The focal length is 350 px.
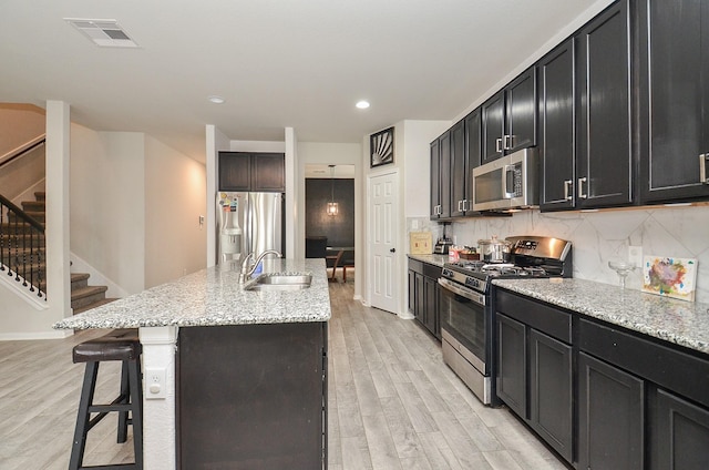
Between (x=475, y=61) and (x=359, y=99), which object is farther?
(x=359, y=99)

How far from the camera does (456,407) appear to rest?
7.95 ft

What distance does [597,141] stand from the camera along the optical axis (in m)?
1.85

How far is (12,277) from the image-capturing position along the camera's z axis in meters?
4.01

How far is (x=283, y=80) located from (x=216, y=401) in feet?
9.78

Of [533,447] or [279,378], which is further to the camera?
[533,447]

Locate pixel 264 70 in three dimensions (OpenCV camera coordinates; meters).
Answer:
(-0.83, -1.51, 3.23)

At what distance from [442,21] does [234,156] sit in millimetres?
3812

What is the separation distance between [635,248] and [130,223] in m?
6.24

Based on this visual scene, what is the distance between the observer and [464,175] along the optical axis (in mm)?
3645

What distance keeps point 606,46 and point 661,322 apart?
138 cm

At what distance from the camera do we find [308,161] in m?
6.16

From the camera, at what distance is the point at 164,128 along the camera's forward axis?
205 inches

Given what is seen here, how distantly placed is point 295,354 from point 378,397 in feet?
4.45

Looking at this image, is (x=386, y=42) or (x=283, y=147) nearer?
(x=386, y=42)

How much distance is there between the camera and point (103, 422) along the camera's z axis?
2.25m

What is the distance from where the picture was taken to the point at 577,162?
2.01 metres

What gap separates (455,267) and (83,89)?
165 inches

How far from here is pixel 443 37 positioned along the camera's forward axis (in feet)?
8.76

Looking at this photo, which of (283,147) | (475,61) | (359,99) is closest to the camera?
(475,61)

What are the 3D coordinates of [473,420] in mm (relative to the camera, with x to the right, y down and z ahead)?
(763, 1189, 2252)

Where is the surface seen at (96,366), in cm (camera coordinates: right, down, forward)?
(-120, 61, 163)

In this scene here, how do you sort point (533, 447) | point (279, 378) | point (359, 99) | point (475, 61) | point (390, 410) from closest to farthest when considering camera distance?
point (279, 378)
point (533, 447)
point (390, 410)
point (475, 61)
point (359, 99)
